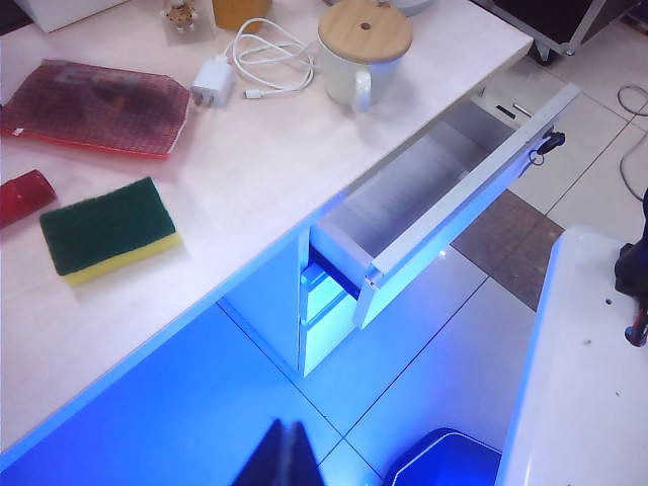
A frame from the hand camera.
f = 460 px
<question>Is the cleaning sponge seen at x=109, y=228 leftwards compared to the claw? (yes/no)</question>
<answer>yes</answer>
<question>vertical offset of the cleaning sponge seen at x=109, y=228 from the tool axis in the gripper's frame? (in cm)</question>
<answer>down by 10.8 centimeters</answer>
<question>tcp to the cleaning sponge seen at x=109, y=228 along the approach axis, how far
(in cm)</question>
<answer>30.1 centimeters</answer>
